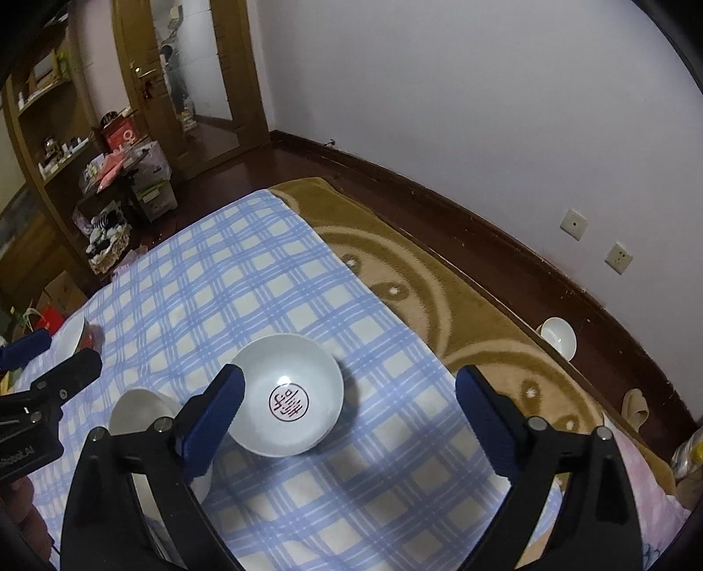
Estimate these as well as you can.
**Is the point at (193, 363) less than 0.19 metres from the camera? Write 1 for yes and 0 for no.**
0

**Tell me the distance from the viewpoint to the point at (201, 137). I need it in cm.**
198.3 centimetres

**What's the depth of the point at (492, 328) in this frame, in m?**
0.302 metres

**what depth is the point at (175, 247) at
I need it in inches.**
16.4 inches

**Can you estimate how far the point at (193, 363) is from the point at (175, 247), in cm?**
25.1 centimetres

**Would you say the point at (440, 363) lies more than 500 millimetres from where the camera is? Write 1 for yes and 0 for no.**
0

